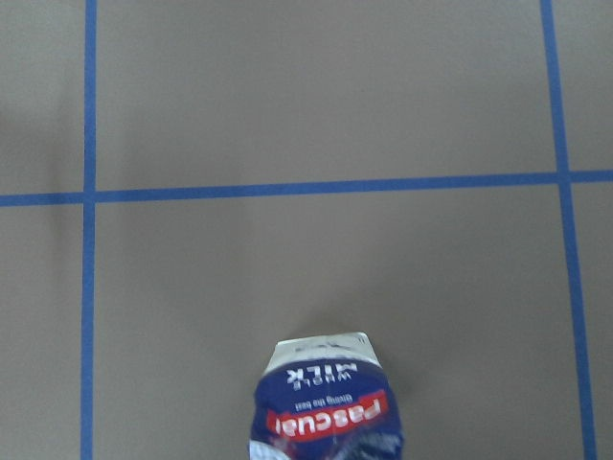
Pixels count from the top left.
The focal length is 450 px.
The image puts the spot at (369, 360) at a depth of 25.7 cm.
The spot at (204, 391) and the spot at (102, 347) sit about 9.2 cm from each other.
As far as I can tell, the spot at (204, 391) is 36.3 cm from the camera.
